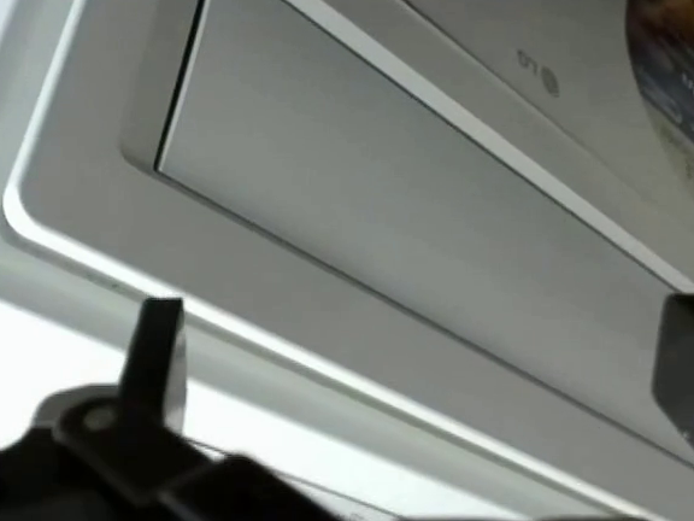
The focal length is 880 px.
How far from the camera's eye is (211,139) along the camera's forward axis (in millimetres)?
276

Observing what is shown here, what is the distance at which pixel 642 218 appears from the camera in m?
0.494

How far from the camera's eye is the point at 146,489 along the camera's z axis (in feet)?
0.315

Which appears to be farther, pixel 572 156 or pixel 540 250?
pixel 572 156

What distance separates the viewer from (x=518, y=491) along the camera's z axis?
0.373 meters

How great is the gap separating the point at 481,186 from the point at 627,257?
0.121 m

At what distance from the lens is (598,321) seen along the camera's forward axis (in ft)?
1.402

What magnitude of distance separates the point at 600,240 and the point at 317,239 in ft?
0.672

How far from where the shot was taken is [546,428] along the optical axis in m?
0.371

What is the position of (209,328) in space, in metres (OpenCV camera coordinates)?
(-0.043, 0.021, 0.272)

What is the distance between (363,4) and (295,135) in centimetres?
8.1

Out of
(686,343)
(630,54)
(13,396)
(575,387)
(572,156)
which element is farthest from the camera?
(630,54)

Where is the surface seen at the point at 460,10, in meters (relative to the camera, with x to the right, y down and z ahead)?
(0.053, -0.117, 0.415)

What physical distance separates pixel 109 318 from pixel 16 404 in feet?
0.135

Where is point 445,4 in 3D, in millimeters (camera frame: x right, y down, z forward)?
(45, -118, 407)

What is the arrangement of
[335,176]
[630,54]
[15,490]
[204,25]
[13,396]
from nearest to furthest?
[15,490], [13,396], [204,25], [335,176], [630,54]

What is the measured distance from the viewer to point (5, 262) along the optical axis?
0.234m

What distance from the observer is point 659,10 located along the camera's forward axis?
2.058ft

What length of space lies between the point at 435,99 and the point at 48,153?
19.4cm

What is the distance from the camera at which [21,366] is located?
25.0 centimetres

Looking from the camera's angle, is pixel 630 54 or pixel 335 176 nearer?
pixel 335 176
